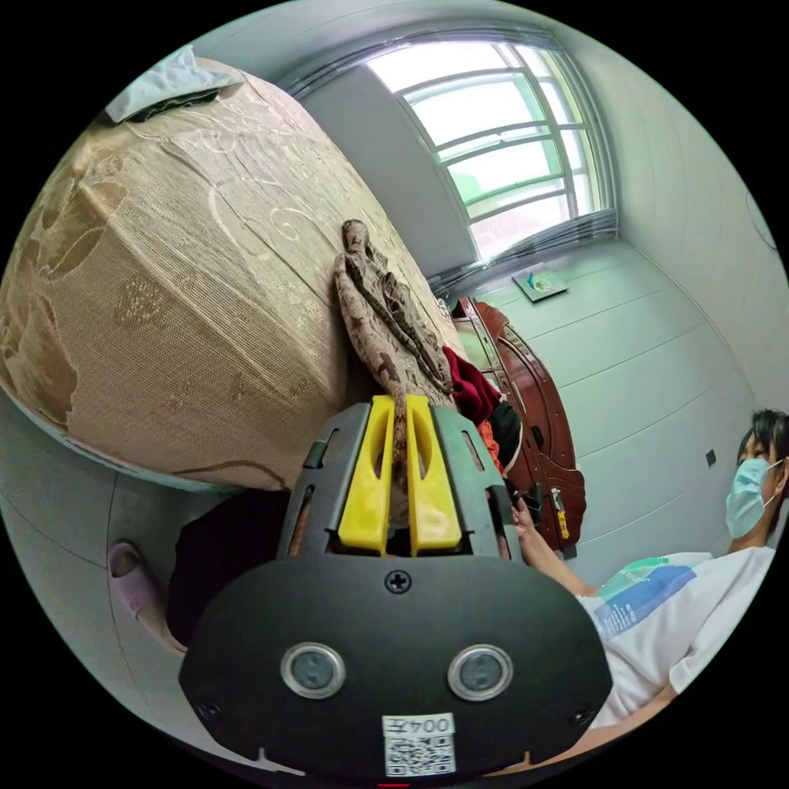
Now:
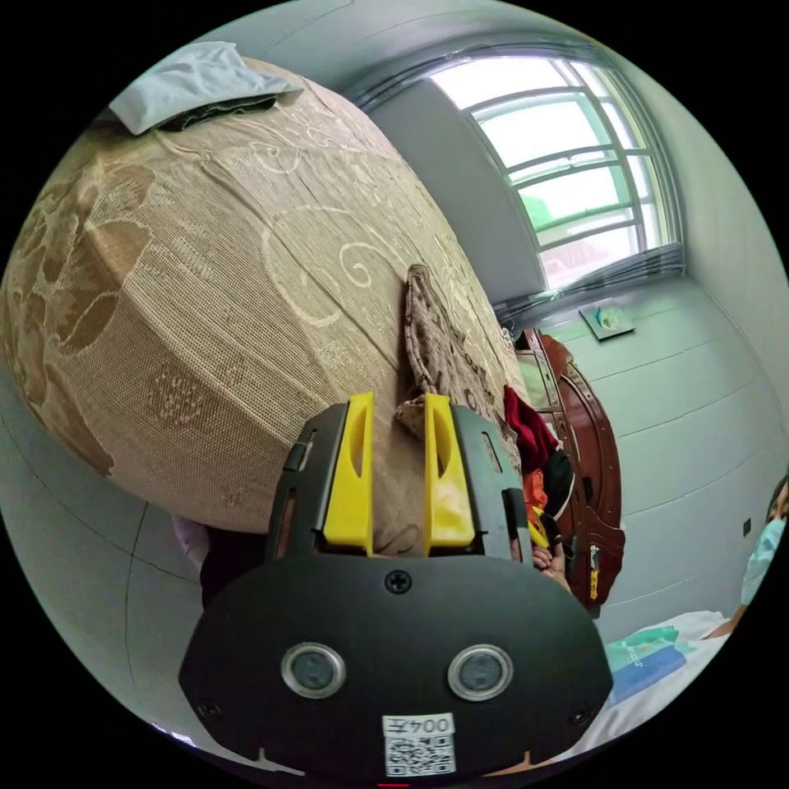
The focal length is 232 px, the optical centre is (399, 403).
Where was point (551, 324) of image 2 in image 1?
[485, 292]
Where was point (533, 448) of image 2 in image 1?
[477, 401]
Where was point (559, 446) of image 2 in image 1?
[502, 398]
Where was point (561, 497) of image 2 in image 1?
[512, 444]
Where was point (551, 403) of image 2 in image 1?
[492, 364]
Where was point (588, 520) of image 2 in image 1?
[544, 466]
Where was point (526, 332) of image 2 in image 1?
[461, 301]
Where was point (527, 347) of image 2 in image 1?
[463, 314]
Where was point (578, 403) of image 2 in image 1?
[520, 365]
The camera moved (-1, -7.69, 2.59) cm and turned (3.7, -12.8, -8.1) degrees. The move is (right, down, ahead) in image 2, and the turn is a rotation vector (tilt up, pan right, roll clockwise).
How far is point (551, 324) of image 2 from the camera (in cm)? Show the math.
Same point in image 1: (485, 292)
Lens distortion: too large to triangulate
Depth ≈ 234.1 cm
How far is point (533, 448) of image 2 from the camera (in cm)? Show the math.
Same point in image 1: (477, 401)
Lens distortion: too large to triangulate
Depth ≈ 88.2 cm
